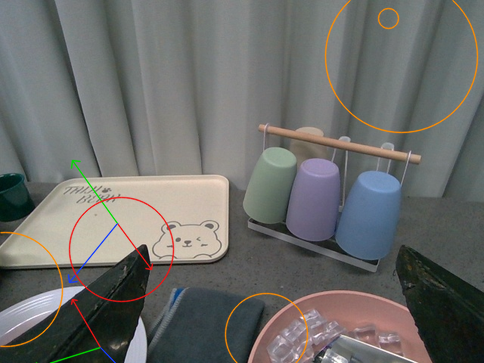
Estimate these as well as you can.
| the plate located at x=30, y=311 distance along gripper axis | 16.9cm. |
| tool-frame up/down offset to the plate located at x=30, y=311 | Down 25.7cm. |
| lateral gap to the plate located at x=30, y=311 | Left 27.6cm. |
